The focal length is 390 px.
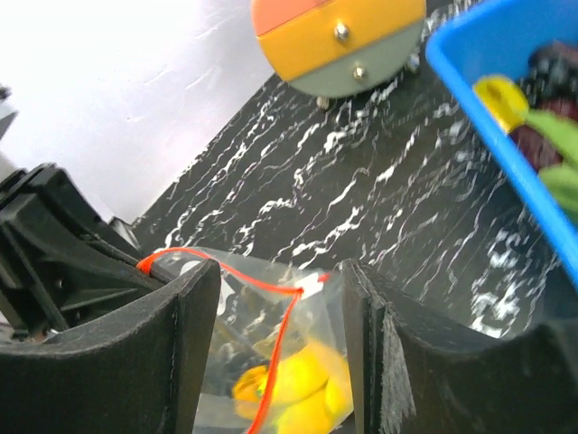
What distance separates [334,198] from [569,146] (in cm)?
29.0

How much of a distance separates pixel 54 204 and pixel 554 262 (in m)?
0.442

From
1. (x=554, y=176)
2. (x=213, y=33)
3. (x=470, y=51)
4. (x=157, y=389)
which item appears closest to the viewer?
(x=157, y=389)

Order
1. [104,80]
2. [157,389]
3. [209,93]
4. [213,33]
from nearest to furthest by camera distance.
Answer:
[157,389] → [104,80] → [213,33] → [209,93]

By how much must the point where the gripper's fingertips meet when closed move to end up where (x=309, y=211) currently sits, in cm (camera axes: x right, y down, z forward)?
(3.4, -2.7, 43.1)

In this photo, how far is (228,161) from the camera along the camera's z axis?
735mm

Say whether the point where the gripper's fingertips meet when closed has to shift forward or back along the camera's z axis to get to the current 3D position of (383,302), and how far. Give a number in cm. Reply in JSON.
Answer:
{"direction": "back", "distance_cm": 5.4}

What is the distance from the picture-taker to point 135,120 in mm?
736

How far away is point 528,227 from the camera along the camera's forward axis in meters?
0.417

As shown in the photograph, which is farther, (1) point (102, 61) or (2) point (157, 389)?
(1) point (102, 61)

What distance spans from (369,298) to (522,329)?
356mm

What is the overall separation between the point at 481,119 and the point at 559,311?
19.9 centimetres

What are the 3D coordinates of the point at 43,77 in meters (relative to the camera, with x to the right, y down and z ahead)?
(-0.386, -0.220, 0.626)

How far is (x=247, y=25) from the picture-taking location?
0.770 metres

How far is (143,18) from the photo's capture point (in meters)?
0.665

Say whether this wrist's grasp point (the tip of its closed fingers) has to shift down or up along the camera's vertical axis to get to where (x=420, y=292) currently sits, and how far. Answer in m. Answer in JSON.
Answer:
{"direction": "down", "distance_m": 0.067}

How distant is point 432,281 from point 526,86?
260mm

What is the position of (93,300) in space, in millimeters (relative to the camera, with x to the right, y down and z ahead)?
(-128, 55, 258)

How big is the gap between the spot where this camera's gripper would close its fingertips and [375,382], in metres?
0.067

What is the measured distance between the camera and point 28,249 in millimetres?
229

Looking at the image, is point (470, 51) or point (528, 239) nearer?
point (528, 239)

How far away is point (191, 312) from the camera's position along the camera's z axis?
0.106 metres

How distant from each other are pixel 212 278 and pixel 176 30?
0.692 m

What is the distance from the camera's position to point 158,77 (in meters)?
0.723

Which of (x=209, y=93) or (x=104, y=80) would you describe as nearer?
(x=104, y=80)

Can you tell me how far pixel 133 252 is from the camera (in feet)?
0.891

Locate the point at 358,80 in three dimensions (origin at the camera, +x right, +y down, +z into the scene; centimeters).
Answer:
(10.8, -21.1, 60.2)
